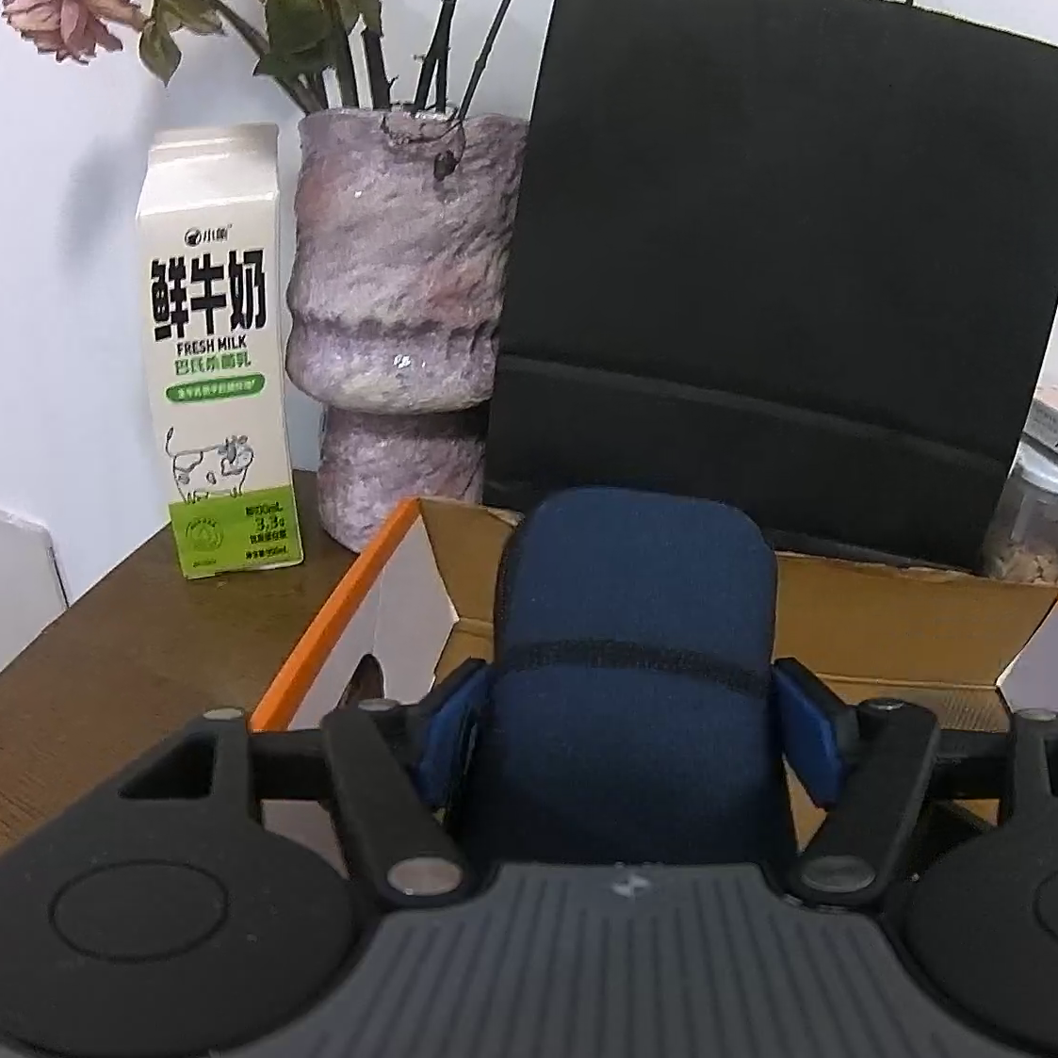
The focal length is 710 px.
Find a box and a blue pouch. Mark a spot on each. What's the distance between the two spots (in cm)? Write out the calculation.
Box: at (911, 625), depth ≈ 32.1 cm
Blue pouch: at (633, 625), depth ≈ 14.2 cm
Gap across the image ≈ 14.0 cm
Depth gap = 32.1 - 14.2 = 17.9 cm
Total distance = √(gap across the image² + depth gap²) = √(14.0² + 17.9²) = 22.7 cm
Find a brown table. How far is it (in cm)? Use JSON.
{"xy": [73, 672], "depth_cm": 25.0}
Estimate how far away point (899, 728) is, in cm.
9.4
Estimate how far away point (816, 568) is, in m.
0.31
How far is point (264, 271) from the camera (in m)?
0.29
